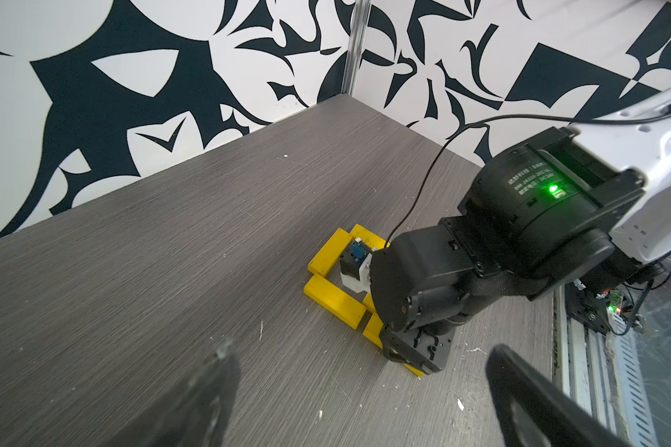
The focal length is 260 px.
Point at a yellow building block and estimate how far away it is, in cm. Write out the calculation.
Position in the image: (321, 291)
Opposite edges: (309, 281), (361, 319)
Apparent size = sqrt((361 - 309)**2 + (319 - 281)**2) = 64 px
Physical size ~ 8.9 cm
Distance = focal length * physical size / apparent size = 260 * 8.9 / 64 = 36.2 cm
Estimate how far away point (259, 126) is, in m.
0.648
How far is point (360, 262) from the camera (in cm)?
29.4
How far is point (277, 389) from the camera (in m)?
0.297
